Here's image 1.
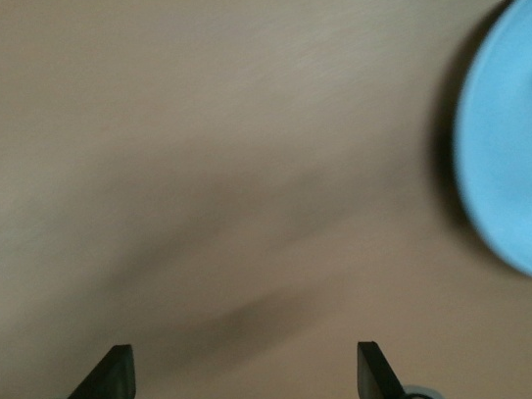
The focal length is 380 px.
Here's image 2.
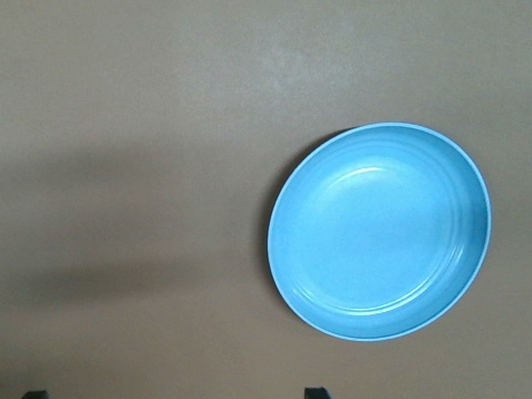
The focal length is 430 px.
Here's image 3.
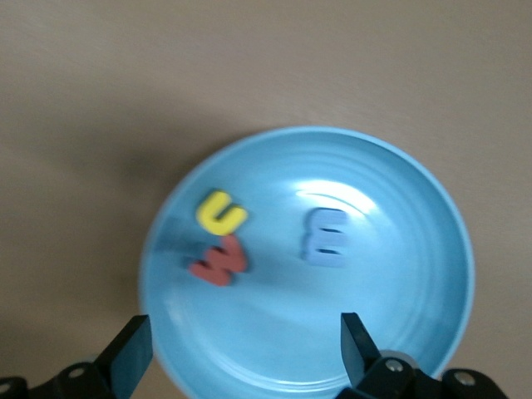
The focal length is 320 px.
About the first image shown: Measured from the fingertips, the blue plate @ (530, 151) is 21.3 centimetres away.
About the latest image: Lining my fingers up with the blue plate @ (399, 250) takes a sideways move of 9.6 centimetres to the right.
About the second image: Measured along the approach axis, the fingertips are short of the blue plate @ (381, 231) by 23.3 centimetres.
